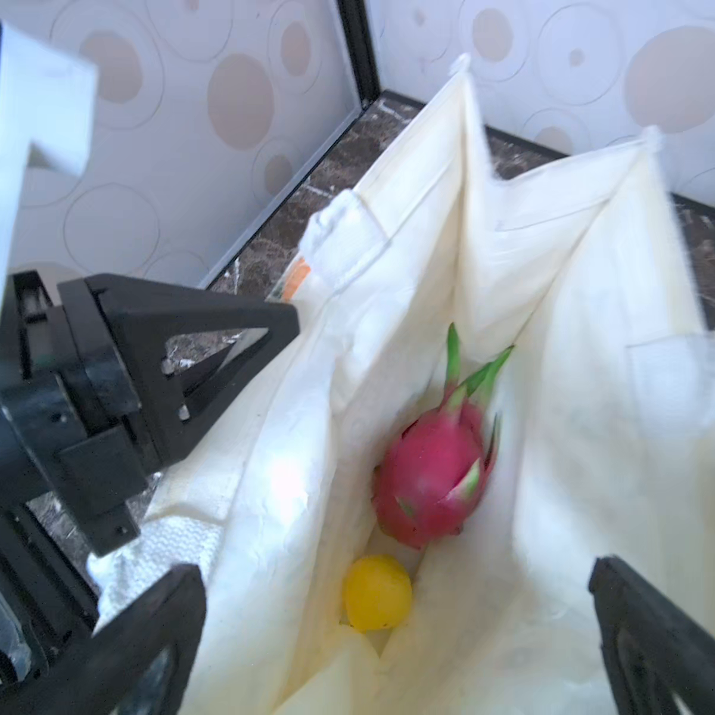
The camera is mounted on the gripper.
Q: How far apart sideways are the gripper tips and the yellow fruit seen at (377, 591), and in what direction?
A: 1.5 cm left
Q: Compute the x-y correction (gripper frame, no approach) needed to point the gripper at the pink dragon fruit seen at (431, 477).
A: 2.8 cm right, 13.7 cm down
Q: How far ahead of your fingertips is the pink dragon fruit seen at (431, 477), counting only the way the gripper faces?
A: 18.1 cm
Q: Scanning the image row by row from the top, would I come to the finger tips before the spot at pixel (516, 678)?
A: yes
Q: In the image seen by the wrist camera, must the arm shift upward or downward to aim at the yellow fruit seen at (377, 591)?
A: down
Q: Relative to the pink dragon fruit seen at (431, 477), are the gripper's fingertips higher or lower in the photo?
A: lower
